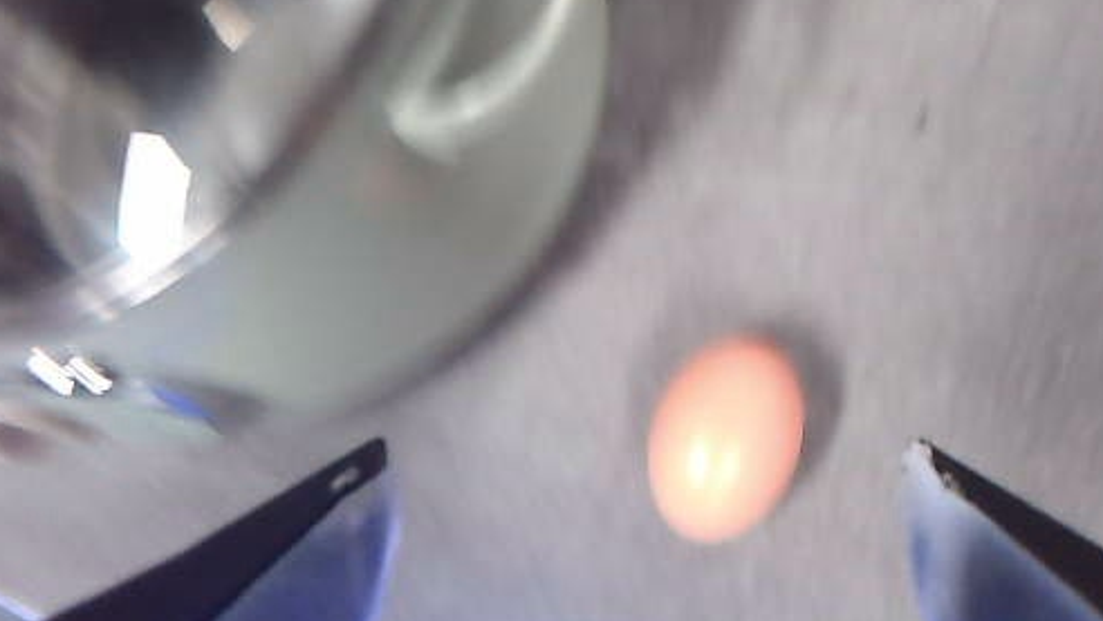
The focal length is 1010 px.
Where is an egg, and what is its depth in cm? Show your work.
Pixel: (725, 438)
Endpoints: (726, 337), (726, 539)
Apparent size = 539 − 337 = 202 px
Actual size ≈ 5.9 cm
Distance from the camera = focal length × actual size / apparent size = 1010 × 5.9 / 202 = 29.5 cm
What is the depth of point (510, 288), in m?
0.327
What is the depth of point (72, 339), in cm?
24.5
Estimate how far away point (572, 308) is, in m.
0.346
